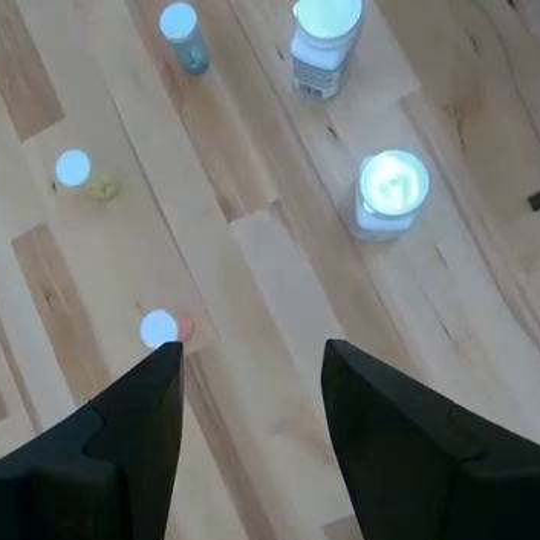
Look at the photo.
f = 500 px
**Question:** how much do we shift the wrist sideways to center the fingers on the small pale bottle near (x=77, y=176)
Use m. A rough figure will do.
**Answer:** left 0.11m

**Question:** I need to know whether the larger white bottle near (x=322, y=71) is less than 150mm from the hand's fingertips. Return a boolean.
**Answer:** false

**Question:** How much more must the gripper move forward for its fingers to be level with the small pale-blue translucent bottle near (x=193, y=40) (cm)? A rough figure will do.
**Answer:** approximately 30cm

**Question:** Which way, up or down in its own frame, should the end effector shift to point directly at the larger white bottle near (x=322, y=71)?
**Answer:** up

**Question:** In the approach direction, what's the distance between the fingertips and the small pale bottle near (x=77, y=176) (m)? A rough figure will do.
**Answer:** approximately 0.26m

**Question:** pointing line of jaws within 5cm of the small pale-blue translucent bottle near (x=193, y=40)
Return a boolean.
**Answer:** false

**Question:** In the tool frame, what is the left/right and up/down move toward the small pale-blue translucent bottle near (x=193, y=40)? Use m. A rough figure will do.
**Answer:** left 0.02m, then up 0.09m

